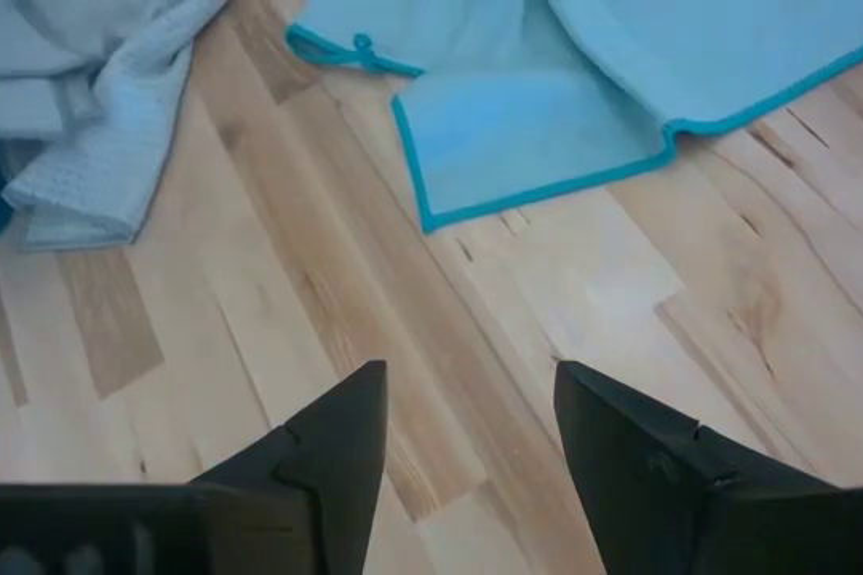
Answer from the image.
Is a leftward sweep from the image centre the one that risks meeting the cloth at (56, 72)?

Yes.

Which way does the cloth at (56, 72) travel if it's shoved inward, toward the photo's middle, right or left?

Right.

